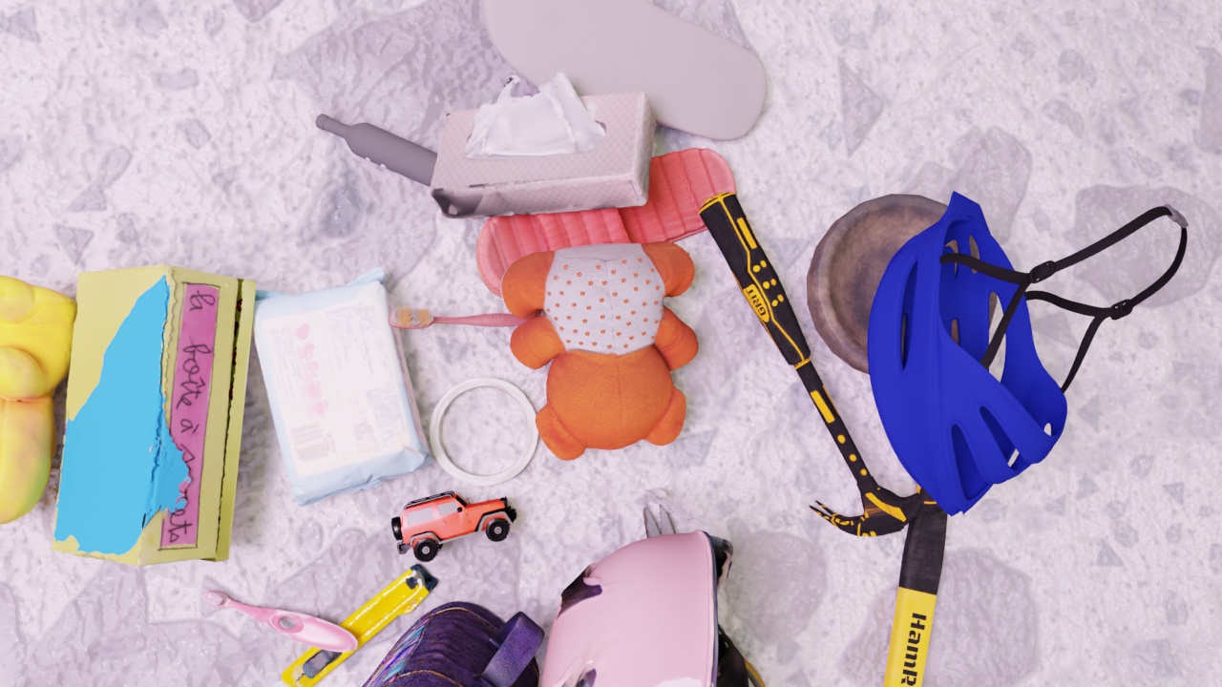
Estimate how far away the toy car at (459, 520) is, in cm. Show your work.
Opposite edges: (397, 543), (515, 510)
Physical span across the view ≈ 10.2 cm
Apparent span = sqrt((515 - 397)^2 + (543 - 510)^2) = 123 px
Focal length ≈ 880 px
Depth = focal length * physical span / apparent span = 880 * 10.2 / 123 = 73.0 cm
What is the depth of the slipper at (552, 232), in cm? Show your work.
Opposite edges: (476, 266), (732, 173)
Physical span across the view ≈ 23.7 cm
Apparent span = sqrt((732 - 476)^2 + (266 - 173)^2) = 272 px
Depth = focal length * physical span / apparent span = 880 * 23.7 / 272 = 76.7 cm
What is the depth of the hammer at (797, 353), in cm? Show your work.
Opposite edges: (700, 208), (905, 526)
Physical span across the view ≈ 32.2 cm
Apparent span = sqrt((905 - 700)^2 + (526 - 208)^2) = 378 px
Depth = focal length * physical span / apparent span = 880 * 32.2 / 378 = 75.0 cm
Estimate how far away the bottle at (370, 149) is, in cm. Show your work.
Opposite edges: (316, 118), (434, 170)
Physical span across the view ≈ 11.2 cm
Apparent span = sqrt((434 - 316)^2 + (170 - 118)^2) = 129 px
Depth = focal length * physical span / apparent span = 880 * 11.2 / 129 = 76.4 cm
